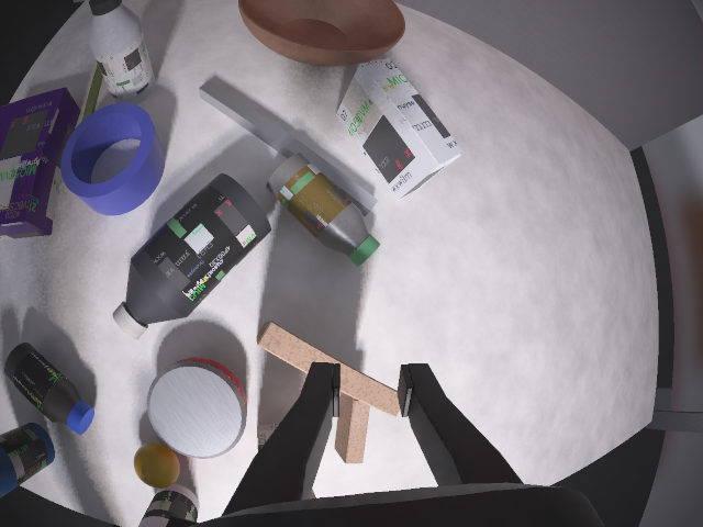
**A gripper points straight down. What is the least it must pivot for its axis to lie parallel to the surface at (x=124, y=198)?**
Around 0°.

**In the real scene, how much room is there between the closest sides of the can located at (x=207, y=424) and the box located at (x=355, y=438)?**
Around 0.085 m.

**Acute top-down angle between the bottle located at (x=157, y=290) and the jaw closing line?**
Around 51°.

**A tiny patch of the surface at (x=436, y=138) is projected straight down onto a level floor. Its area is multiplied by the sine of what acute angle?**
Around 90°.

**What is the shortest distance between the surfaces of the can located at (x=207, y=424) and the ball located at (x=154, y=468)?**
Around 0.009 m.

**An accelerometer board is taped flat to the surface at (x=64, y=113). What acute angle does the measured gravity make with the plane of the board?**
Around 0°.

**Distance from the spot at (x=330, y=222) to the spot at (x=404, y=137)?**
Around 0.105 m.

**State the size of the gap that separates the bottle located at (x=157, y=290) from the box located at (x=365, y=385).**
Around 0.049 m.

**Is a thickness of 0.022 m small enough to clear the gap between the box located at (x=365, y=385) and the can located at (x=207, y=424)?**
Yes.

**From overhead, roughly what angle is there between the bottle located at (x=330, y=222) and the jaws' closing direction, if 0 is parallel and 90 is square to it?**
Around 41°.

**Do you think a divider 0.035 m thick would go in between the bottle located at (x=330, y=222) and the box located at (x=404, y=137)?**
Yes.

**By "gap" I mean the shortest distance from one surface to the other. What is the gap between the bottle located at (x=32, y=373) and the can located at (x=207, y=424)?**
Around 0.063 m.

